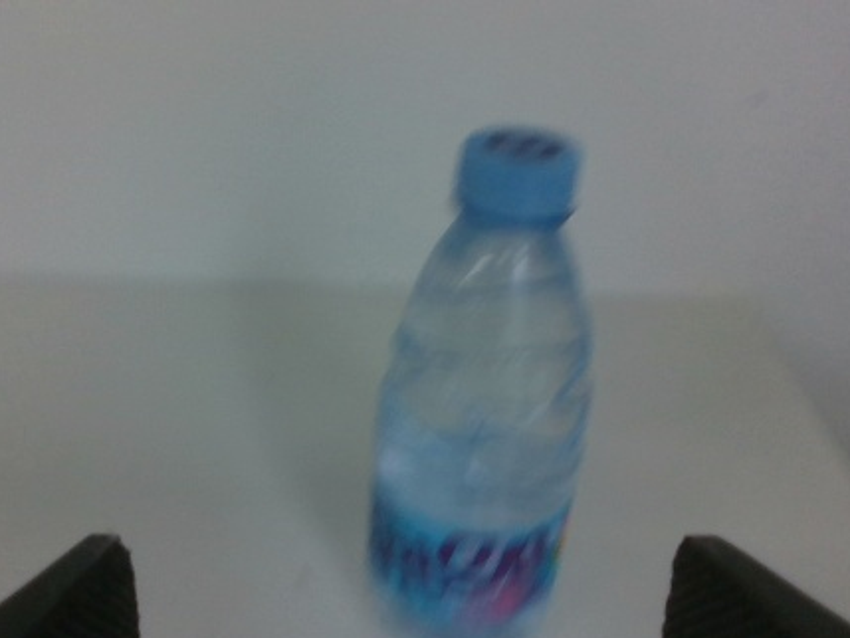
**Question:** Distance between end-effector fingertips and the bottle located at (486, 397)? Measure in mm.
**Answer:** 130

